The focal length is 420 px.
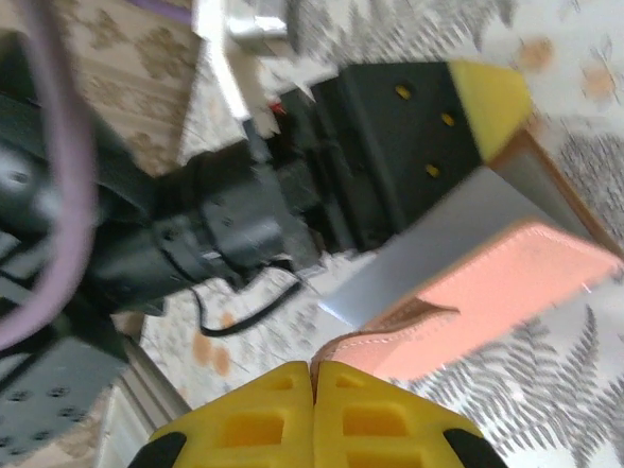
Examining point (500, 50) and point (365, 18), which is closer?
point (500, 50)

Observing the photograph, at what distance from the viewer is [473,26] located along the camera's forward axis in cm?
25.0

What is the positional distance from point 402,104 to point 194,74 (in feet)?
1.724

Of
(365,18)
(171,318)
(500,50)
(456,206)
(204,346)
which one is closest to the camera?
(456,206)

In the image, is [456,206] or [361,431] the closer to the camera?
[361,431]

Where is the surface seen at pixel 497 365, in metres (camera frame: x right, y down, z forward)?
(0.100, 0.071, 0.224)

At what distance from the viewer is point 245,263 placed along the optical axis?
0.589ft

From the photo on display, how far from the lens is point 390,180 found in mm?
138

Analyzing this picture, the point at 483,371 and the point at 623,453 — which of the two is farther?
the point at 483,371

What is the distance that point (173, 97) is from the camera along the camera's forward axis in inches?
22.59

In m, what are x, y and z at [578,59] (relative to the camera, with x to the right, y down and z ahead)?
(0.136, -0.089, 0.208)

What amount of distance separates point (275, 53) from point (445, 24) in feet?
0.485

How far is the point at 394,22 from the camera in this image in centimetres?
29.4

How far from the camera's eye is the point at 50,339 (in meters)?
0.158

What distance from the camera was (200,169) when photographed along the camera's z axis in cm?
17.4

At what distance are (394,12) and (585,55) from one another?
0.454 feet

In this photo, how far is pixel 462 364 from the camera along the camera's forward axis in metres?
0.238

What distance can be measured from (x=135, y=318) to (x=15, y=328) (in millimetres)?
520

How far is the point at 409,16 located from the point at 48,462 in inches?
28.44

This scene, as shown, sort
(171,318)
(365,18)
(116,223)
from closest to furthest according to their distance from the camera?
1. (116,223)
2. (365,18)
3. (171,318)

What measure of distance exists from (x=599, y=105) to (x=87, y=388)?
0.269m

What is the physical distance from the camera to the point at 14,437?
0.542 ft

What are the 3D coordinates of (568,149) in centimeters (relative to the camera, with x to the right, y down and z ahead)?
(13.0, -4.3, 20.8)
